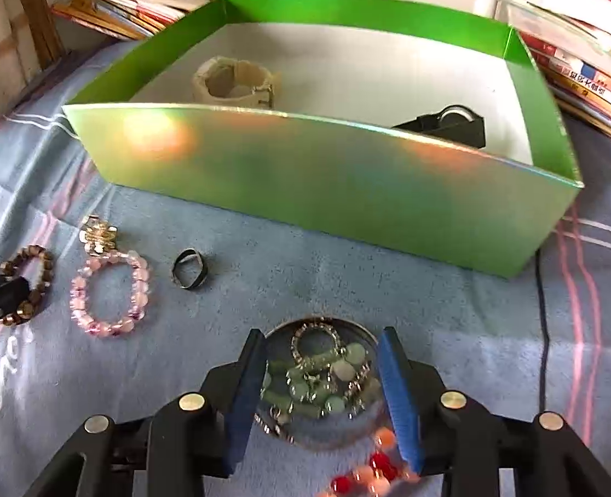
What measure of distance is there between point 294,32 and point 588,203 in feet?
0.947

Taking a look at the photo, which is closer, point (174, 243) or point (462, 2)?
point (174, 243)

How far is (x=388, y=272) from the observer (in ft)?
0.534

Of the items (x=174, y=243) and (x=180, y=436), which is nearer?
(x=180, y=436)

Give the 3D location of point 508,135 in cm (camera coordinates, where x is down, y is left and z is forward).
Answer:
(-8.2, -14.4, 20.0)

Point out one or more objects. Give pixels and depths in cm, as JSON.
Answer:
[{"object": "green cardboard box", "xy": [329, 181], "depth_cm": 14.2}]

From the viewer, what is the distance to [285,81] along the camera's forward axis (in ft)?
0.886

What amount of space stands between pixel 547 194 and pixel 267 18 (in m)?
0.288

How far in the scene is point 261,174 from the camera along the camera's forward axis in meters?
0.153

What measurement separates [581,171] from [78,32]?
2.368 ft

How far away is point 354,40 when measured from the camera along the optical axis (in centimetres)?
26.1

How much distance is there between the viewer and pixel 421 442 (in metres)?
0.064

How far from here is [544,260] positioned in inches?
6.20

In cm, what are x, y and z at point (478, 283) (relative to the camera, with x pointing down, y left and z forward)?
(1.7, -8.8, 15.4)

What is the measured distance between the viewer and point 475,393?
125mm

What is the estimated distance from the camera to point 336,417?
0.416ft

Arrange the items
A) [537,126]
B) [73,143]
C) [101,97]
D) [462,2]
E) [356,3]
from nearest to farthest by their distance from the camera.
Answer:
1. [537,126]
2. [101,97]
3. [356,3]
4. [73,143]
5. [462,2]

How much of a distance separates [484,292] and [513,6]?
0.243m
